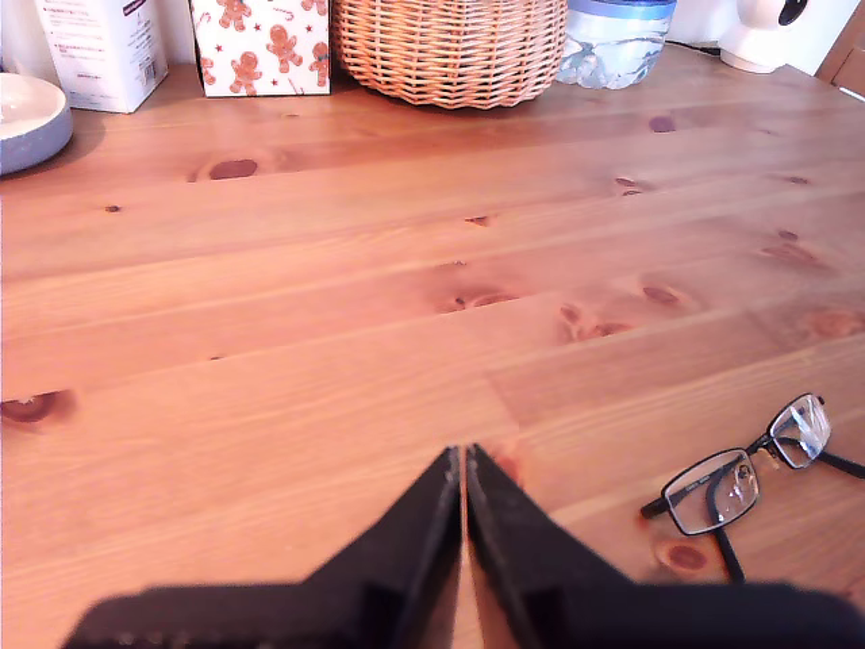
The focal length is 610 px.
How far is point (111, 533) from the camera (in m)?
0.239
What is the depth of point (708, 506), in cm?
26.0
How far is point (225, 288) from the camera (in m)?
0.339
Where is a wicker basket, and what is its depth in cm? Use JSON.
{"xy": [442, 53], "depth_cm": 46.9}
